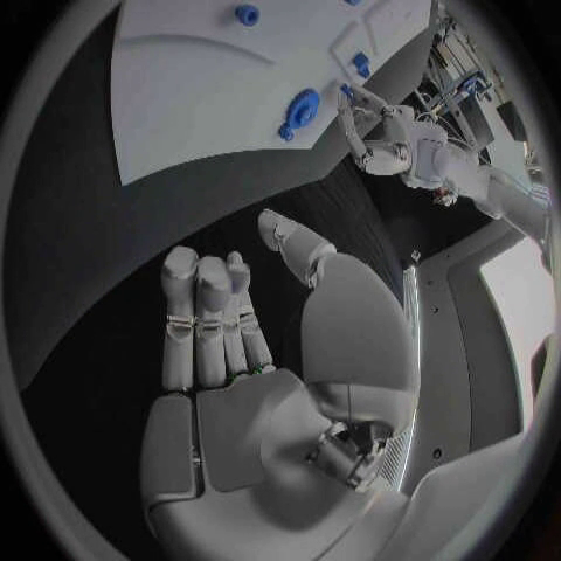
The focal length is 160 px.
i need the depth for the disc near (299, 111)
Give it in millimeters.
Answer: 183 millimeters
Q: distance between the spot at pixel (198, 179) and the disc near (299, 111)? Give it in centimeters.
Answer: 17.3 centimeters
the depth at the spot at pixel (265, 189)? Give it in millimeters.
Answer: 412 millimeters
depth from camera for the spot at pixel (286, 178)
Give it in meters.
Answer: 0.444 meters
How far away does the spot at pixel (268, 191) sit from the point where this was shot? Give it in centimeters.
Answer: 43.3 centimeters
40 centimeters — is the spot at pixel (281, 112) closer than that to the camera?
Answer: yes
